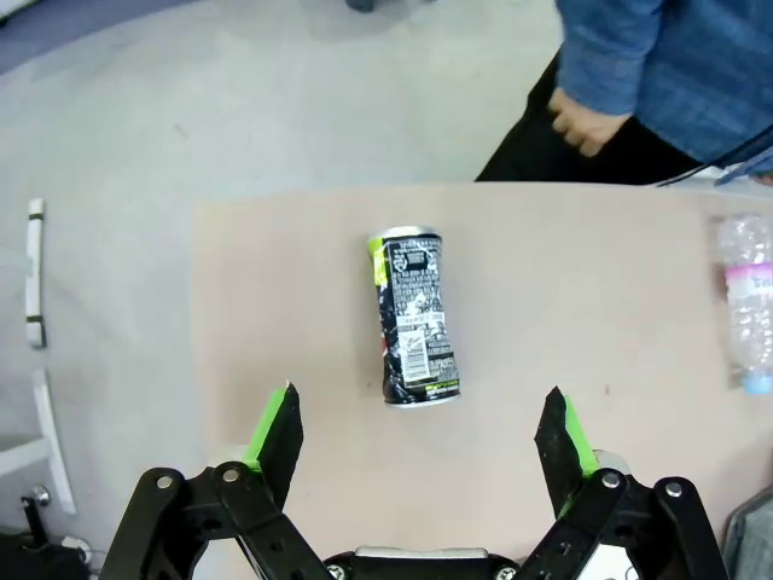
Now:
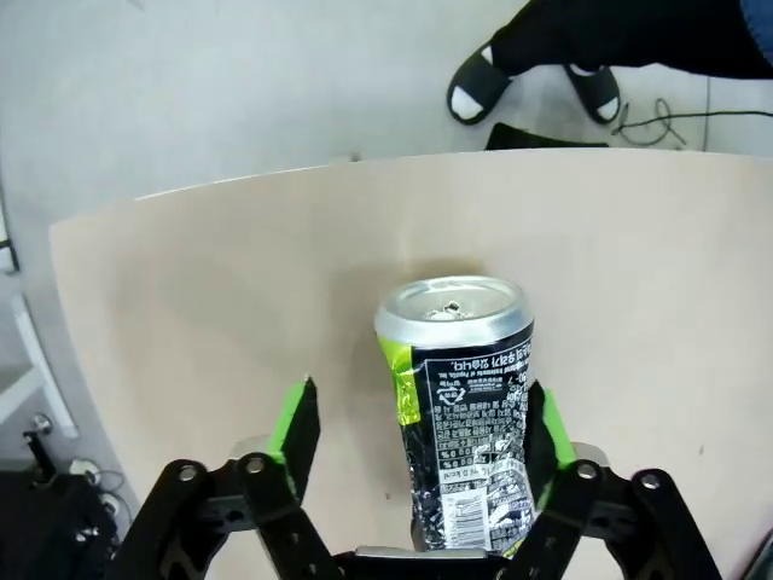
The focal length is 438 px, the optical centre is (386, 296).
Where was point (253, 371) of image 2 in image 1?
[298, 291]
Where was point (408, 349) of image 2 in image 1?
[381, 240]
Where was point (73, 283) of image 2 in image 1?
[200, 237]
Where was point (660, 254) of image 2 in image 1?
[528, 239]
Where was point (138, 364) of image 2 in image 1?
[230, 286]
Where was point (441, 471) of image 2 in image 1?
[399, 318]
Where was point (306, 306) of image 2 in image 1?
[331, 255]
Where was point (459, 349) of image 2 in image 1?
[402, 237]
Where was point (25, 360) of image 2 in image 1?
[37, 432]
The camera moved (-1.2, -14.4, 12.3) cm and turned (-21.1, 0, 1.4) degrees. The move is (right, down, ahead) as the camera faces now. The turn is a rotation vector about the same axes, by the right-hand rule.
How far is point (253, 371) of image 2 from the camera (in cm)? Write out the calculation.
Match in image 1: (298, 291)
Lens distortion: small
Without the rotation = (298, 291) rotated by (21.1, 0, -1.4) degrees = (289, 124)
Parallax in y = 124 - 371 = -247 px
Pixels from centre = 124 - 296 = -172 px
Depth = (focal length × move down - pixels from centre × move ahead) / parallax = (438 × (-14.4) - (-172) × 12.3) / (-247) = (-6307.2 - (-2115.6)) / (-247) = -4191.6 / (-247) = 17.0 cm
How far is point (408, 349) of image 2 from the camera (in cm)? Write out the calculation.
Match in image 1: (381, 240)
Lens distortion: small
Without the rotation = (381, 240) rotated by (21.1, 0, -1.4) degrees = (377, 59)
Parallax in y = 59 - 349 = -290 px
Pixels from centre = 59 - 296 = -237 px
Depth = (focal length × move down - pixels from centre × move ahead) / parallax = (438 × (-14.4) - (-237) × 12.3) / (-290) = (-6307.2 - (-2915.1)) / (-290) = -3392.1 / (-290) = 11.7 cm
